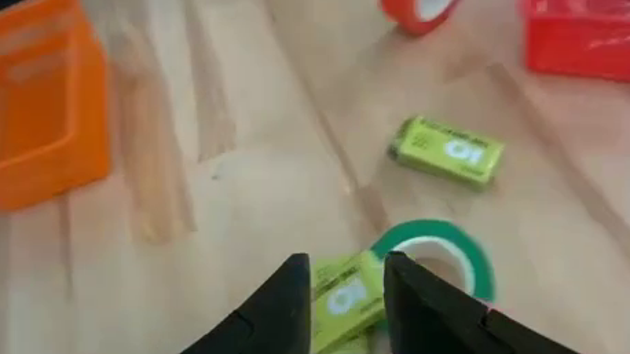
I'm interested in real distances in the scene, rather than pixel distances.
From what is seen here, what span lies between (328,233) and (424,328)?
186 millimetres

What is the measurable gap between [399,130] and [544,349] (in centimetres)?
23.2

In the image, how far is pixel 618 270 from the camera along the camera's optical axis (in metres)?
0.220

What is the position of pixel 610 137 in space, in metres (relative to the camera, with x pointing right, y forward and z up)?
(0.170, 0.257, 0.023)

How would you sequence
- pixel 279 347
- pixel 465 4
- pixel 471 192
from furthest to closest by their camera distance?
pixel 465 4
pixel 471 192
pixel 279 347

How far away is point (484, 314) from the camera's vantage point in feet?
0.242

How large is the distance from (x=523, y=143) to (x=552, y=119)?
2.5cm

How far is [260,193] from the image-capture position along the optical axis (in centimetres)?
28.8

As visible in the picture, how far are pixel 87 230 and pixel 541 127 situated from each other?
0.985ft

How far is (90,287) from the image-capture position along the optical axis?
0.280 meters

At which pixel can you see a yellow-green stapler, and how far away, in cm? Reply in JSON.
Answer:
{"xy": [341, 306], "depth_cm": 20.3}

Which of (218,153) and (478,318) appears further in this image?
(218,153)

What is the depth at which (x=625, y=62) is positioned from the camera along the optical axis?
25.5 cm

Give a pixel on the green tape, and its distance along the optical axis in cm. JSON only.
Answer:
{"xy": [435, 254], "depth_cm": 24.1}

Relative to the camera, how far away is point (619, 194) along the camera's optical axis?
0.239m

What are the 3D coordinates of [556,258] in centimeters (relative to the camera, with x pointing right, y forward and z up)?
(12.5, 23.0, -4.2)

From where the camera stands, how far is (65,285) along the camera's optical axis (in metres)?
0.285

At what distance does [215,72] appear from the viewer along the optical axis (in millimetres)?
351

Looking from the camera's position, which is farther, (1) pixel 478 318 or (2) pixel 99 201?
(2) pixel 99 201
